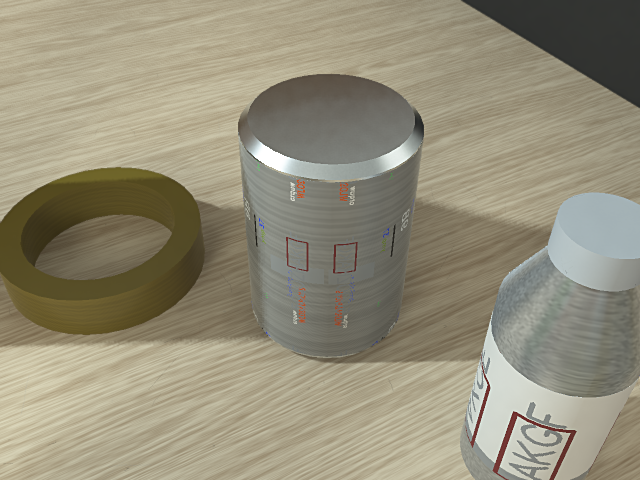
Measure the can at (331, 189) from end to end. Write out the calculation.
Physical size ≈ 12.6 cm
Edges: (331, 74), (331, 357)
Size in the image = 357 - 74 = 283 px
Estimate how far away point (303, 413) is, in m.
0.300
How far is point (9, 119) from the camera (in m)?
0.469
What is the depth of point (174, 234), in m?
0.349
